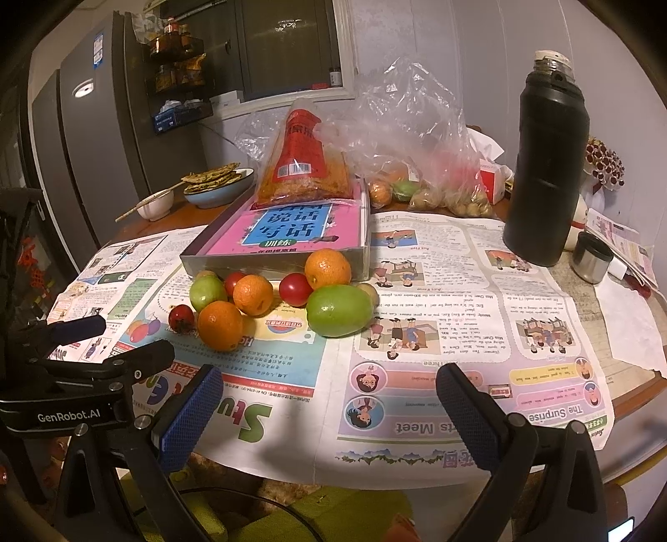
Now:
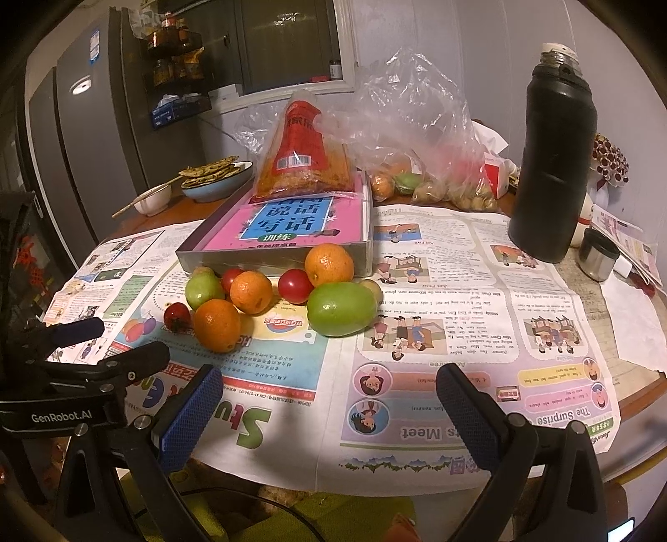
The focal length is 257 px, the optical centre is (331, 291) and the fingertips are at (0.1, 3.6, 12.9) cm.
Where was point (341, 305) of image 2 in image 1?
[339, 307]
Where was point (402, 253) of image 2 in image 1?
[398, 258]
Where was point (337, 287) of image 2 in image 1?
[336, 290]
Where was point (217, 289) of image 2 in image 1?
[221, 291]
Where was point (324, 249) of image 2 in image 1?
[323, 254]
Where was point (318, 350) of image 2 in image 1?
[317, 350]
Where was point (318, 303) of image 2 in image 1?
[316, 305]
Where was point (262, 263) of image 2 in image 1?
[263, 267]
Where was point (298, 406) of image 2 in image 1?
[298, 402]
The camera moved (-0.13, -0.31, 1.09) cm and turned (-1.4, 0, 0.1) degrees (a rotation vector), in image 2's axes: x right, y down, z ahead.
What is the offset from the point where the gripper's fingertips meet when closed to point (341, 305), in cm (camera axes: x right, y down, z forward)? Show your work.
Match in image 1: (339, 307)
Lens distortion: small
Corrected for the turn = (339, 307) rotated by (1.4, 0, -0.1) degrees = (339, 301)
Parallax in y = 301 - 305 = -4 px, too small to triangulate
Estimated depth ≈ 18.1 cm
Right of the camera = (x - centre x) × depth / focal length = (341 - 331) × 18.1 / 257 = 0.7 cm
Down from the camera = (y - centre y) × depth / focal length = (305 - 291) × 18.1 / 257 = 1.0 cm
Offset = (right, down, depth) - fingertips = (0.7, 1.0, 18.1) - (0.1, 3.6, 12.9) = (0.6, -2.6, 5.2) cm
Would closing now pinch that exact spot? no
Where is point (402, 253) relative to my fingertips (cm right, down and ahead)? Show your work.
Match in image 1: (398, 258)
Lens distortion: small
Corrected for the turn = (398, 258) rotated by (1.4, 0, -0.1) degrees = (398, 251)
Parallax in x = 398 - 402 = -4 px, too small to triangulate
Estimated depth ≈ 28.2 cm
Right of the camera ≈ 8.1 cm
Down from the camera ≈ -4.4 cm
Offset = (right, down, depth) - fingertips = (8.1, -4.4, 28.2) - (0.1, 3.6, 12.9) = (8.0, -8.0, 15.3) cm
Would closing now pinch that exact spot? no
